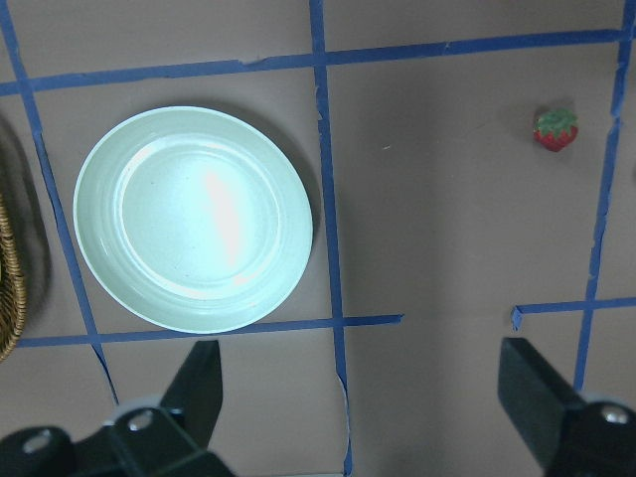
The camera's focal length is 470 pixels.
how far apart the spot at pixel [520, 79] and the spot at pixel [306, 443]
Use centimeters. That's roughly 40.8 cm.
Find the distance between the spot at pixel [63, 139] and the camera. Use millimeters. Close to 385 mm.
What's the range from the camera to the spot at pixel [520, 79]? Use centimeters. 36.8 cm.
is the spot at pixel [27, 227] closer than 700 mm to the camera yes
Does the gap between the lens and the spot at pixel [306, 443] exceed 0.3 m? yes
